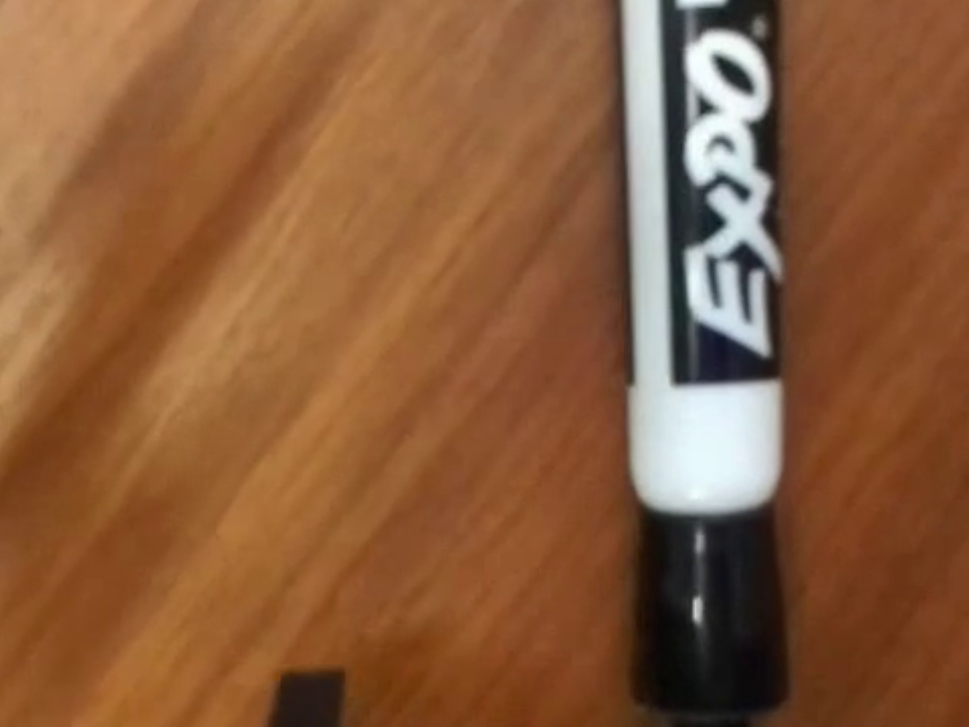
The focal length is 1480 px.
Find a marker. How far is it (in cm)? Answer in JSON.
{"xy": [707, 229], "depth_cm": 15.7}
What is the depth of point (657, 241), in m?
0.16
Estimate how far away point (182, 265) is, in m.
0.17
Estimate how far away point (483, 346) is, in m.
0.17
